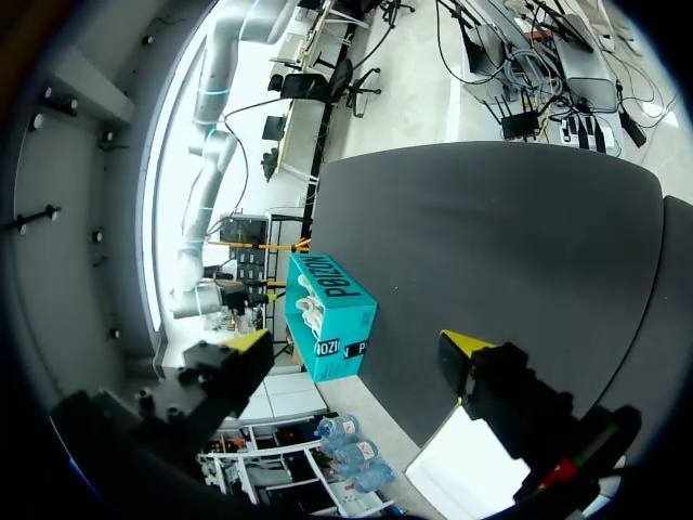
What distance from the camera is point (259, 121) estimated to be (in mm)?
2608

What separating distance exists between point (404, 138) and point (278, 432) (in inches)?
135.16

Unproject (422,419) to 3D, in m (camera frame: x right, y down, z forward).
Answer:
(0.170, 0.395, 0.421)

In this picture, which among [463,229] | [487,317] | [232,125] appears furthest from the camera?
[232,125]

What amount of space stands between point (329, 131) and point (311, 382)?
386.7cm

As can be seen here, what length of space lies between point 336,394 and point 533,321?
112.37 inches

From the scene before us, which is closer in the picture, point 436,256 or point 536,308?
point 536,308

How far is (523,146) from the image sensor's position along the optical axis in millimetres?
267

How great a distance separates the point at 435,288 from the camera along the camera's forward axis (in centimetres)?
44.5

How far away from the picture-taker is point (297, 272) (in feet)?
2.971

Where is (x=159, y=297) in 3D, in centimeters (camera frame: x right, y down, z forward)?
(-305.8, 68.2, 262.9)

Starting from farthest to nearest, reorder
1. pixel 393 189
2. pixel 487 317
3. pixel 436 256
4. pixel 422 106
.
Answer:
pixel 422 106
pixel 393 189
pixel 436 256
pixel 487 317

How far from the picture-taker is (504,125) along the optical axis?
77.8 cm

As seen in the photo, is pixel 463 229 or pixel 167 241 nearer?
pixel 463 229

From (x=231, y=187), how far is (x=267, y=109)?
1231 millimetres

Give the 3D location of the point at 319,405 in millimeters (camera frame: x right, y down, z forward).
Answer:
(-441, 2113, 2665)

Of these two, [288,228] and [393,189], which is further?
[288,228]

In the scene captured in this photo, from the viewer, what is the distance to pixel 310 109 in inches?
115.62

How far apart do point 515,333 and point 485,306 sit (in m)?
0.077

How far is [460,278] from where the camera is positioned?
15.40 inches

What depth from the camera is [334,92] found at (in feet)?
6.376

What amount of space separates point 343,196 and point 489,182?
0.582 meters

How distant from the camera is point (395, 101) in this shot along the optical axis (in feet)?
5.688
